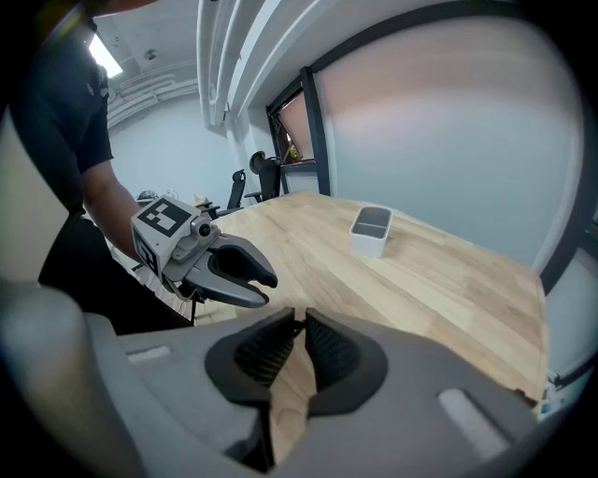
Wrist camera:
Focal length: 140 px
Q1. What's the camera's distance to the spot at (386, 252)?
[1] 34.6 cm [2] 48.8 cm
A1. 1

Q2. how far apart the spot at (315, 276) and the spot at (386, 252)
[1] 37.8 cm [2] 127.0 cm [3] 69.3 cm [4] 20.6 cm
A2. 4

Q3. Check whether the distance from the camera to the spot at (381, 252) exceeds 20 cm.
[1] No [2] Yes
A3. 2

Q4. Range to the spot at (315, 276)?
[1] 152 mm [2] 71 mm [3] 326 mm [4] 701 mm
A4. 3

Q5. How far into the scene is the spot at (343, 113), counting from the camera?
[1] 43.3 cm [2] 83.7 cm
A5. 2

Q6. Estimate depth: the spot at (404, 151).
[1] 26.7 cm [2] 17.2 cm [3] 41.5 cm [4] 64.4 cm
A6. 4

